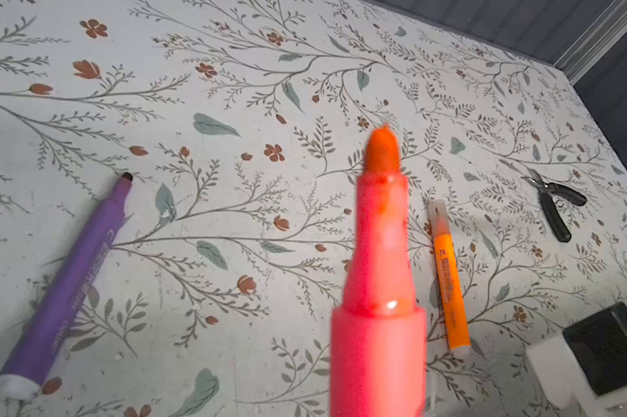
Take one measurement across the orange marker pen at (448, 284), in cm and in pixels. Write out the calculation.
Physical size ≈ 13.1 cm
Opposite edges: (435, 200), (461, 358)
Size in pixels = √((461 − 435)² + (358 − 200)²) = 160 px
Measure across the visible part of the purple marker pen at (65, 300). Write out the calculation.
Physical size ≈ 11.4 cm
Opposite edges: (10, 397), (131, 186)
Size in pixels = √((131 − 10)² + (397 − 186)²) = 243 px
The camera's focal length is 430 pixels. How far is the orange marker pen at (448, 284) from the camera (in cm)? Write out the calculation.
Distance = focal length × physical size ÷ size in pixels = 430 × 13.1 ÷ 160 = 35.2 cm
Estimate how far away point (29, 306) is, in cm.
20.2
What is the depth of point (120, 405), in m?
0.20
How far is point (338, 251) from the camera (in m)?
0.31
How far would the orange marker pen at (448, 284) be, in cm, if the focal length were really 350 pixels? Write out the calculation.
Distance = focal length × physical size ÷ size in pixels = 350 × 13.1 ÷ 160 = 28.7 cm
